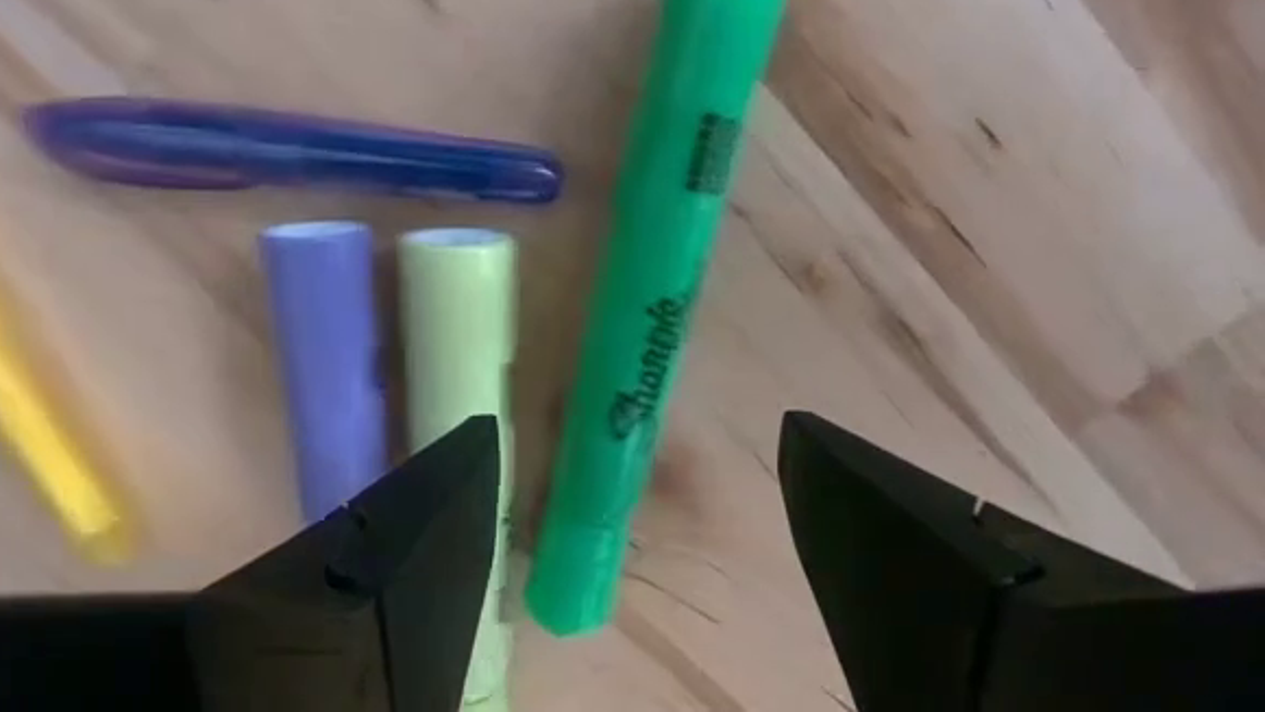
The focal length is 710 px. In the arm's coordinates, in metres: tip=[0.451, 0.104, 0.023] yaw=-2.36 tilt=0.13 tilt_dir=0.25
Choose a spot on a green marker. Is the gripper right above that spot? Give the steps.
Green marker: pixel (649, 301)
Going straight down, the gripper lands at: (650, 411)
Gap right in the image ≈ -0.001 m
Gap up in the image ≈ 0.019 m
Image right, in the arm's axes = (cos(yaw), sin(yaw)) = (cos(-2.36), sin(-2.36)) = (-0.710, -0.704)
Image up, in the arm's axes = (-sin(yaw), cos(yaw)) = (0.704, -0.710)
Move = gap right × image right + gap up × image up = -0.001 × (-0.710, -0.704) + 0.019 × (0.704, -0.710) = (0.014, -0.013) m
New position = tip + move = (0.451, 0.104) + (0.014, -0.013) = (0.465, 0.091) m
Length of the move = √(0.014² + (-0.013)²) = 0.019 m
Lined up (within 0.02 m)? 0.019 < 0.02, so yes
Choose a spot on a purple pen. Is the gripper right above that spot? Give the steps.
Purple pen: pixel (286, 151)
Going straight down, the gripper lands at: (650, 411)
Gap right in the image ≈ -0.061 m
Gap up in the image ≈ 0.042 m
Image right, in the arm's axes = (cos(yaw), sin(yaw)) = (cos(-2.36), sin(-2.36)) = (-0.710, -0.704)
Image up, in the arm's axes = (-sin(yaw), cos(yaw)) = (0.704, -0.710)
Move = gap right × image right + gap up × image up = -0.061 × (-0.710, -0.704) + 0.042 × (0.704, -0.710) = (0.073, 0.013) m
New position = tip + move = (0.451, 0.104) + (0.073, 0.013) = (0.524, 0.117) m
Length of the move = √(0.073² + 0.013²) = 0.074 m
Lined up (within 0.02 m)? 0.074 ≥ 0.02, so no
